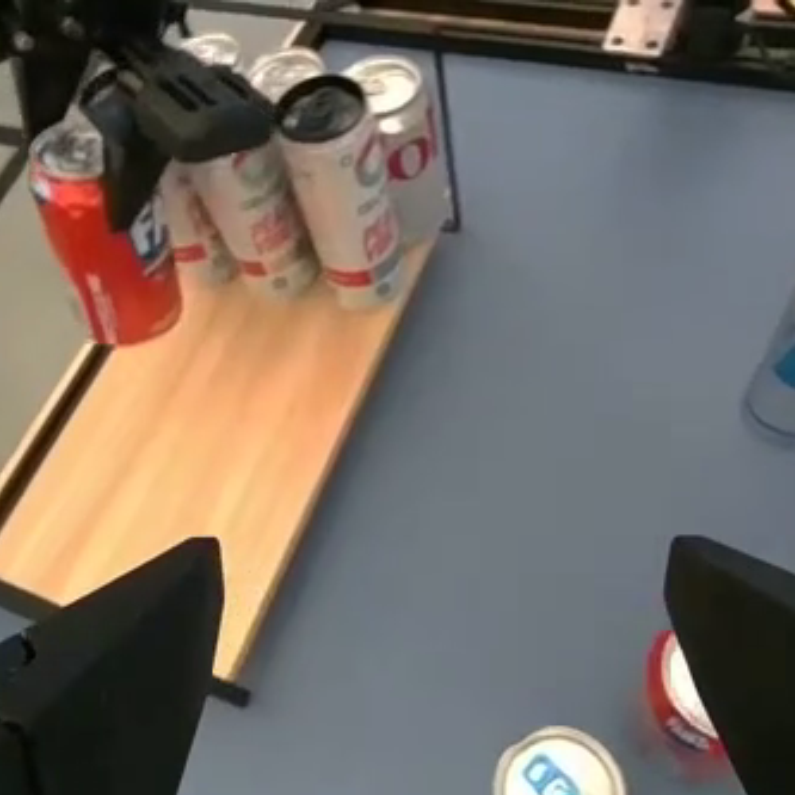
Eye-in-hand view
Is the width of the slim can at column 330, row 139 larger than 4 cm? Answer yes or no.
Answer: Yes.
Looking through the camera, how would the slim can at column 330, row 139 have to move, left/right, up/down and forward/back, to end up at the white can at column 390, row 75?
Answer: 3.5 cm to the right / 6.7 cm up / 6.5 cm forward.
